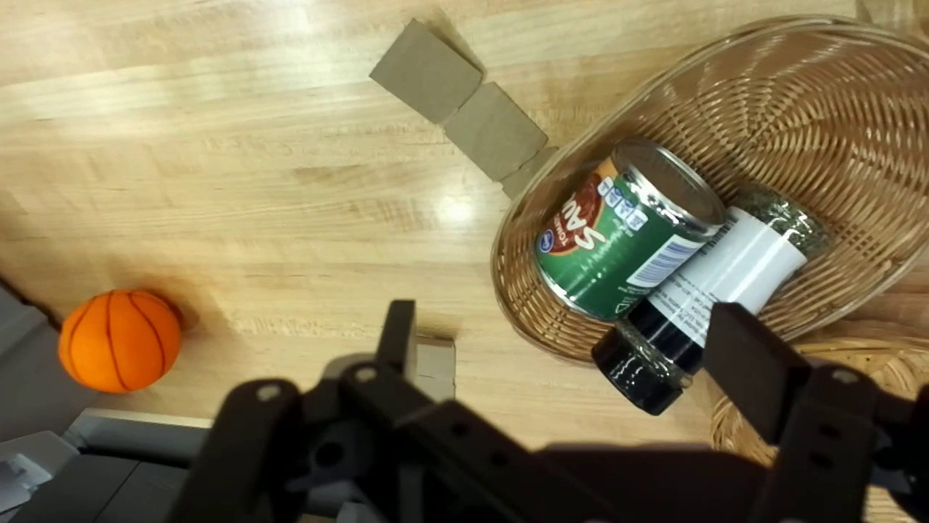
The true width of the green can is 6.1 cm.
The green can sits 24.2 cm from the camera.
